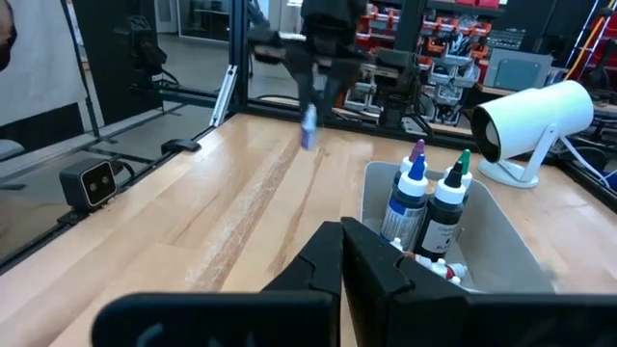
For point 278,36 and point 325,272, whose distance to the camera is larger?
When point 278,36 and point 325,272 are compared by camera distance, the farther is point 278,36.
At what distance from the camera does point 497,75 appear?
Judging by eye, point 497,75 is 2.01m from the camera.
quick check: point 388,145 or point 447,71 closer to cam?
Of point 388,145 and point 447,71, the one in front from the camera's view is point 388,145.
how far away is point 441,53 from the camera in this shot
The distance between the lens and point 441,53 is 2.06m.
